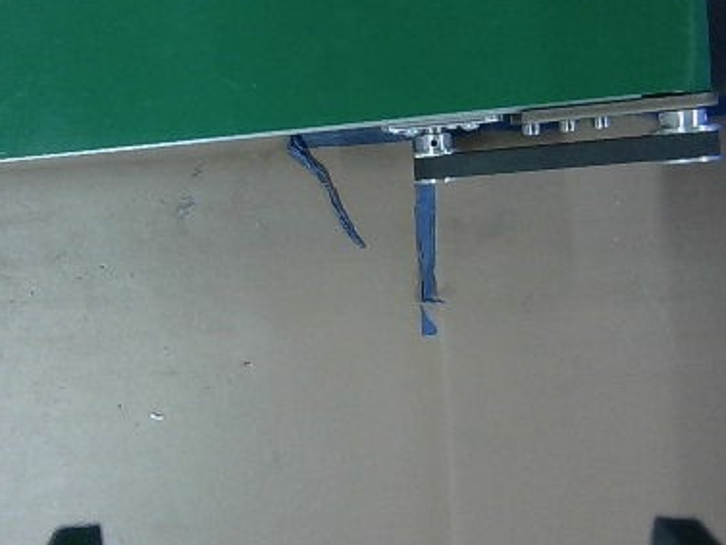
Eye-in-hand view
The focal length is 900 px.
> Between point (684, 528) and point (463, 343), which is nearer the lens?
point (684, 528)
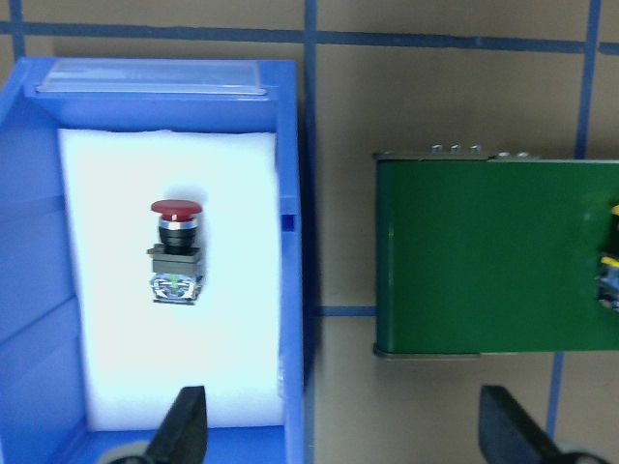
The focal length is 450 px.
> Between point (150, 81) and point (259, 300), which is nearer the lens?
point (150, 81)
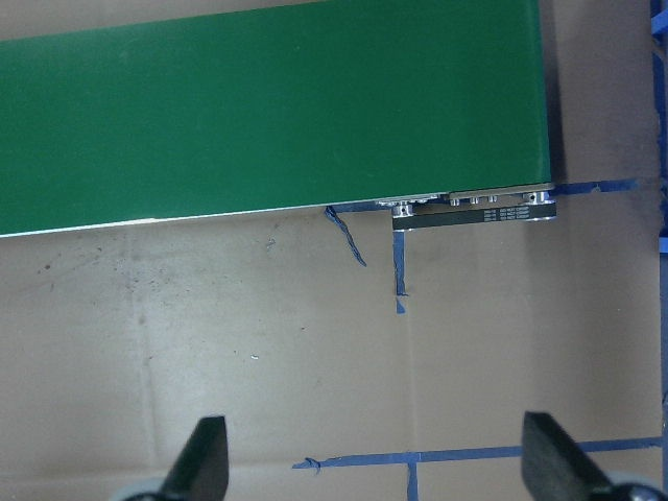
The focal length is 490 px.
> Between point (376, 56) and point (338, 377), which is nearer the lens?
point (376, 56)
